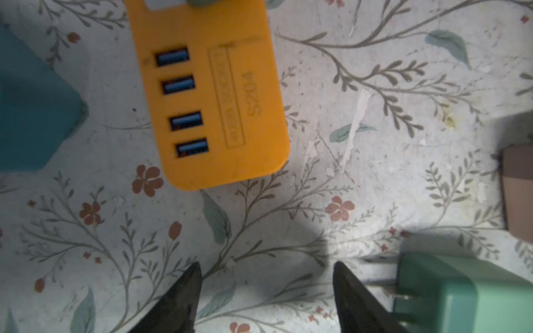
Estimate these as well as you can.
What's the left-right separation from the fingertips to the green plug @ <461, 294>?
Right 8.2 centimetres
